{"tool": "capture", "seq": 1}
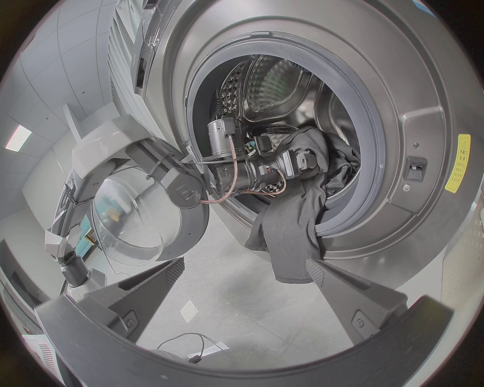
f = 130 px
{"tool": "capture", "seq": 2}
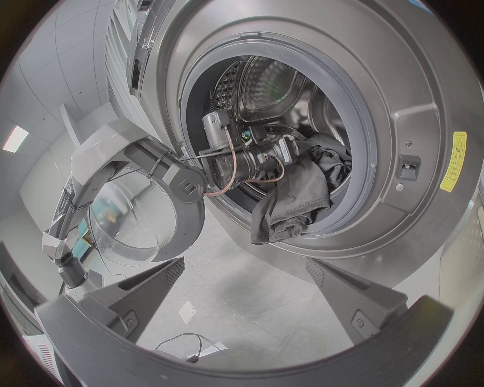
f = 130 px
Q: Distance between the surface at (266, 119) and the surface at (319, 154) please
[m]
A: Roughly 0.240m in a straight line.
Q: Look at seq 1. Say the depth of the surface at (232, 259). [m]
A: About 0.609m from the camera.
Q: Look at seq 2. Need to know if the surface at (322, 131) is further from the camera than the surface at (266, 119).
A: no
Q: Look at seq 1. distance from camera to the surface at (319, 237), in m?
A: I'd say 0.210m.
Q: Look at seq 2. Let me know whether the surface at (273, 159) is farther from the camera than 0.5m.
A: no
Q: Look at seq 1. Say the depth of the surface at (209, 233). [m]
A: I'd say 0.855m.
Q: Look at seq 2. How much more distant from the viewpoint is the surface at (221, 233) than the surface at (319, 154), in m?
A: The surface at (221, 233) sits 0.517m further back.
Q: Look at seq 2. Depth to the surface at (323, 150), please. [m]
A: Roughly 0.267m from the viewpoint.
